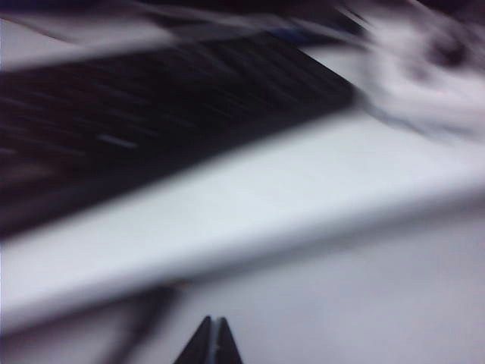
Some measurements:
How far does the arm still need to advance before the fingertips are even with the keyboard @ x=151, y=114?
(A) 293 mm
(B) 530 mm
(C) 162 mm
(C) 162 mm
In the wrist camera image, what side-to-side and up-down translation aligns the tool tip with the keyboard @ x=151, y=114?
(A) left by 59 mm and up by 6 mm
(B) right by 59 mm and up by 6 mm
(A) left by 59 mm and up by 6 mm
